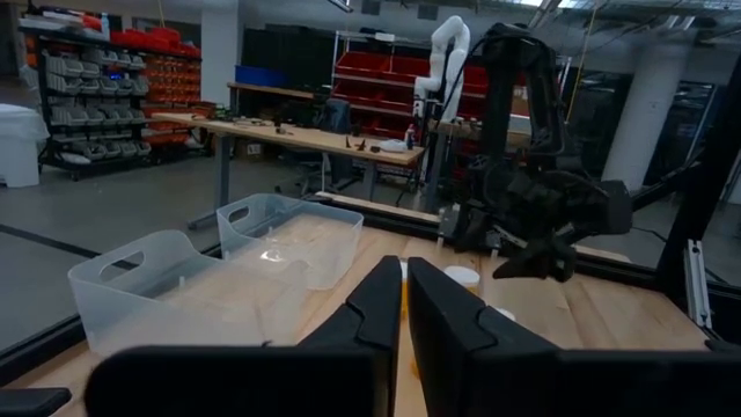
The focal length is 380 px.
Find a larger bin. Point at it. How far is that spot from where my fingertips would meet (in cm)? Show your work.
Where the fingertips would meet: pixel (407, 277), depth ~ 11.0 cm
Larger bin: pixel (290, 229), depth ~ 72.1 cm
Forward = object depth - fingertip depth = 72.1 - 11.0 = 61.1 cm
Right of the fingertips ~ -16.9 cm
Down from the fingertips ~ 1.5 cm
Straight-line distance = sqrt(forward**2 + right**2 + down**2) = sqrt(61.1**2 + (-16.9)**2 + 1.5**2) = 63.4 cm
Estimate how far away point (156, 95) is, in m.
4.069
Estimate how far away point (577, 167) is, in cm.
56.8
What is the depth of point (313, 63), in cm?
444.1
